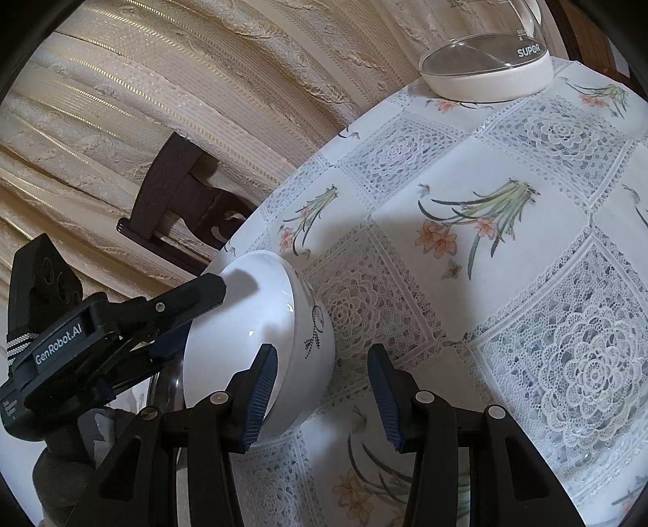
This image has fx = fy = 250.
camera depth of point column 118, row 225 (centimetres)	49
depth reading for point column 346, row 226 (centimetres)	19
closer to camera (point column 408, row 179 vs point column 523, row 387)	point column 523, row 387
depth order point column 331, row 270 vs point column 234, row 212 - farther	point column 234, row 212
